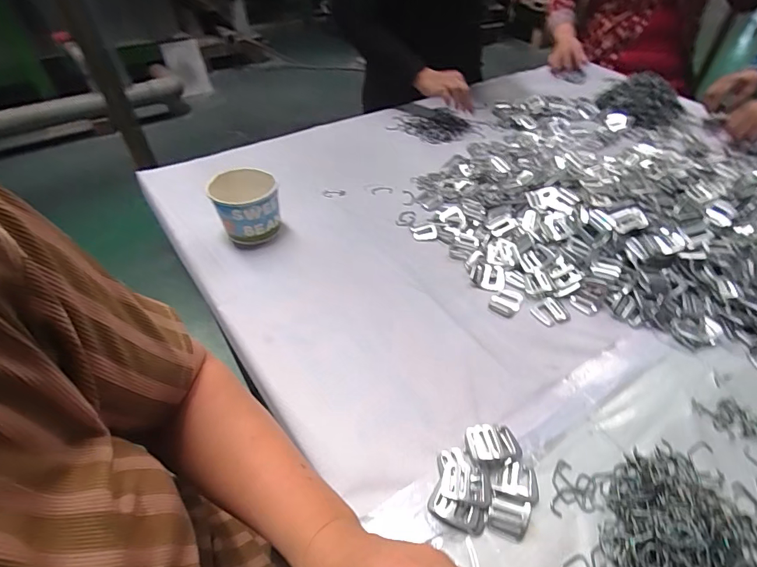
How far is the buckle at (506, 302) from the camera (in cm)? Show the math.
Edges: (489, 298), (520, 309)
True size ≈ 4.3 cm
Size in the image = √((520 - 489)² + (309 - 298)²) = 33 px
Focal length ≈ 420 px
Distance = focal length · true size / size in the image = 420 · 4.3 / 33 = 54.7 cm
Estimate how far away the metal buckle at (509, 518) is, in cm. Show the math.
Edges: (487, 513), (529, 522)
True size ≈ 3.9 cm
Size in the image = √((529 - 487)² + (522 - 513)²) = 43 px
Distance = focal length · true size / size in the image = 420 · 3.9 / 43 = 38.1 cm
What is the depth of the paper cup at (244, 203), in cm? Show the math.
Edges: (244, 168), (244, 247)
True size ≈ 11.6 cm
Size in the image = 247 - 168 = 79 px
Distance = focal length · true size / size in the image = 420 · 11.6 / 79 = 61.7 cm
